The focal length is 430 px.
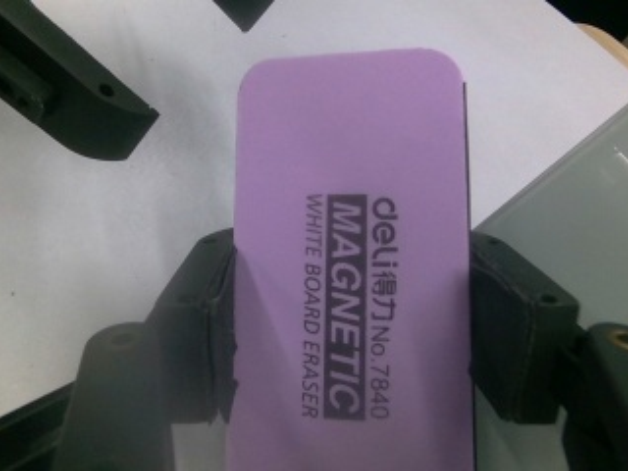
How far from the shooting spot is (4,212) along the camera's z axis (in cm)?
14.6

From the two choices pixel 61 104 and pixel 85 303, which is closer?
pixel 61 104

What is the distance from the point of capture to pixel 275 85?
90 millimetres

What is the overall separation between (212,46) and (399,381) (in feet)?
0.71

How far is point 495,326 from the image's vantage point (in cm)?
7.6

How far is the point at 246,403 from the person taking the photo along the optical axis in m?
0.09

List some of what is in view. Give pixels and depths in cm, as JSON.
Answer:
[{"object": "purple eraser", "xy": [348, 265], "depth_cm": 8.6}]

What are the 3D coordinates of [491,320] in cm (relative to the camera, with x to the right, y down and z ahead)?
(3.2, 1.5, 7.7)

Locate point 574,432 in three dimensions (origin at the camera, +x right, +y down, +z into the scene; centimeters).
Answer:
(4.1, 3.1, 6.7)

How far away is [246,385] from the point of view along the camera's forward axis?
0.286 feet

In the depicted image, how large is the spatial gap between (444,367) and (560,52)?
0.35m

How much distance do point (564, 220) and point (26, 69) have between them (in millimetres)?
117

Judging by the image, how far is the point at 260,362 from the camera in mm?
87

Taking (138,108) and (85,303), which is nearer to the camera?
(138,108)

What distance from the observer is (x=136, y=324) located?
6.9cm

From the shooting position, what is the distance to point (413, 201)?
0.09 meters

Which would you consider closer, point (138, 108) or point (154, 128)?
point (138, 108)
